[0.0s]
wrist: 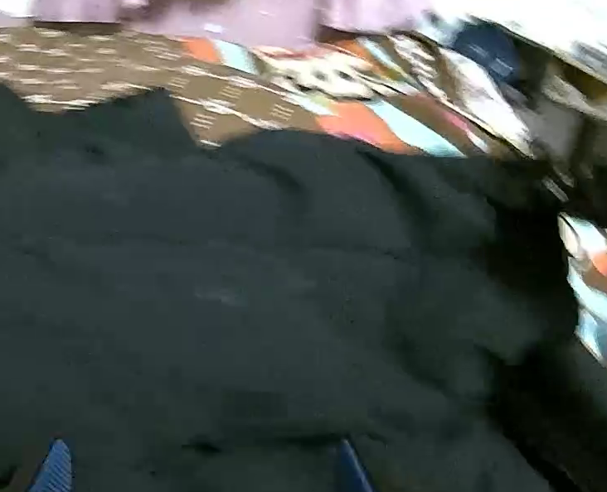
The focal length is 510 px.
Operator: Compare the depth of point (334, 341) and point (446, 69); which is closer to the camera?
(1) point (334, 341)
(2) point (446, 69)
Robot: 1
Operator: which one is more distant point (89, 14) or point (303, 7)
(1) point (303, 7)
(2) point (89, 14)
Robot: 1
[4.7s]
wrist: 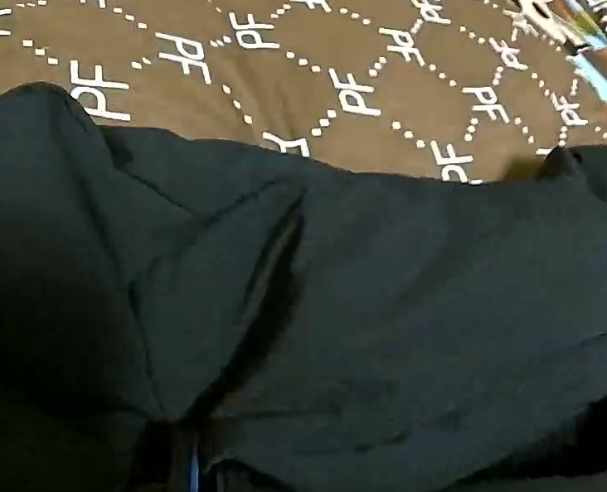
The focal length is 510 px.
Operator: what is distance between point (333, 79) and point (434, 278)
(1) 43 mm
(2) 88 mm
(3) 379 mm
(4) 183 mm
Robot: 4
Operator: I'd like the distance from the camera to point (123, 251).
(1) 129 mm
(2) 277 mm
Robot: 1
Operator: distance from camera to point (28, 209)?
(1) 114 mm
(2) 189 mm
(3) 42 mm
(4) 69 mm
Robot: 1
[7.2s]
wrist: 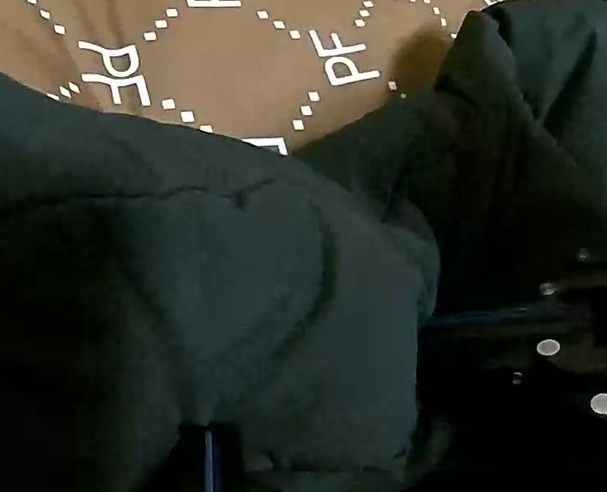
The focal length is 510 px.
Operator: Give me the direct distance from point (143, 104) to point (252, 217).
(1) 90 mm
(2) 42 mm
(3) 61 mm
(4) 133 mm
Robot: 1
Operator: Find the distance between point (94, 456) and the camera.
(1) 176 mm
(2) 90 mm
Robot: 2
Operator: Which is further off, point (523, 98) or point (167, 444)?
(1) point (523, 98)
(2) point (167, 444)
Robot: 1
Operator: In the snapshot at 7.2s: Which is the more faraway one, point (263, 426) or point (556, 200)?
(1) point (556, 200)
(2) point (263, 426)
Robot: 1
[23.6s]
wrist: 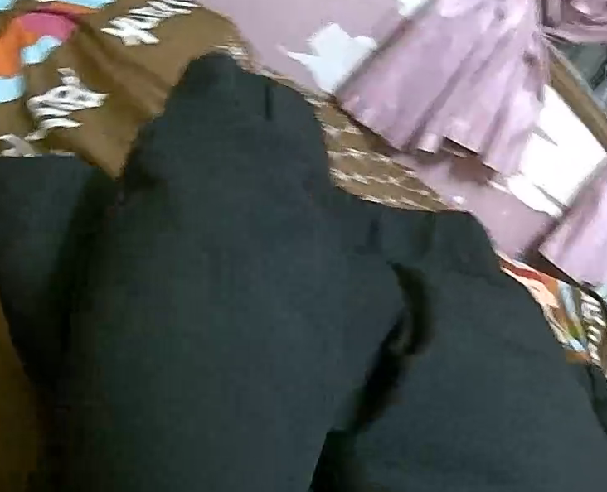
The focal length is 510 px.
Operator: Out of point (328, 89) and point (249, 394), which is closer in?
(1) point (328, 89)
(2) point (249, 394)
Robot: 2
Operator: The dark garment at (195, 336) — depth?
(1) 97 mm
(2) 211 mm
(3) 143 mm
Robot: 1
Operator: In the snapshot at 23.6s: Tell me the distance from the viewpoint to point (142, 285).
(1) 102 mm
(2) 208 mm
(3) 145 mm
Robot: 1
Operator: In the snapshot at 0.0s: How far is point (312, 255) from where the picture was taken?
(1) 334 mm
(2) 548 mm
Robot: 1
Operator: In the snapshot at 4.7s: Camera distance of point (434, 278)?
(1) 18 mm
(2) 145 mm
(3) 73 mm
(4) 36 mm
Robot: 2
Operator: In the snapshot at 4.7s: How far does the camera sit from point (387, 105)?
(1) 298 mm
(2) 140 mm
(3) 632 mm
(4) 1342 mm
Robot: 1
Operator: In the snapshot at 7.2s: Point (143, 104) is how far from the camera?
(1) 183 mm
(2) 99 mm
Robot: 1
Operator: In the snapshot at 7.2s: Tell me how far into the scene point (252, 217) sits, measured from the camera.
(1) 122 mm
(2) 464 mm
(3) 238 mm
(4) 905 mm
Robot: 1
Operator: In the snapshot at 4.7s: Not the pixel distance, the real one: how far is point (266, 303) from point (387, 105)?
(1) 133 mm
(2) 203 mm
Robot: 2
